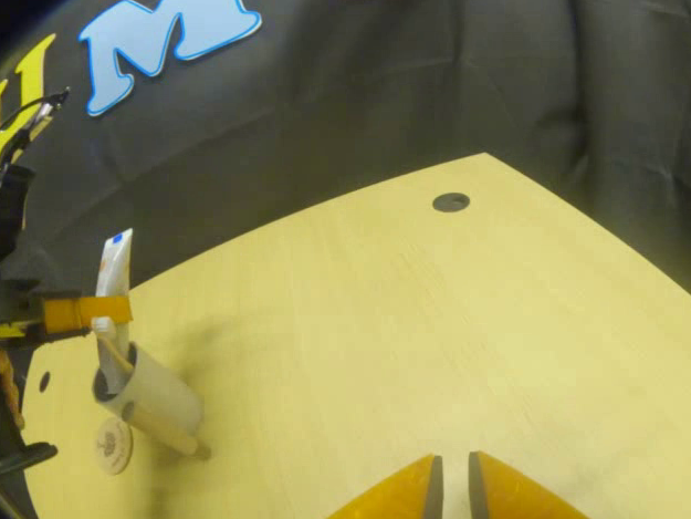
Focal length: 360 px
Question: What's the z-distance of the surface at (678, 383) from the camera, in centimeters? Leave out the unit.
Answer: 17.2

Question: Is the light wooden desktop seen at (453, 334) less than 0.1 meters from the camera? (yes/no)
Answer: no

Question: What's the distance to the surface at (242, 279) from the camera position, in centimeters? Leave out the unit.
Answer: 49.8

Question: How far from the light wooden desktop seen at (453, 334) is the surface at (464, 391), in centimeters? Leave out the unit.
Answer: 6.6

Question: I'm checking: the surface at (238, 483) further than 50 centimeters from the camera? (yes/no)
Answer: no

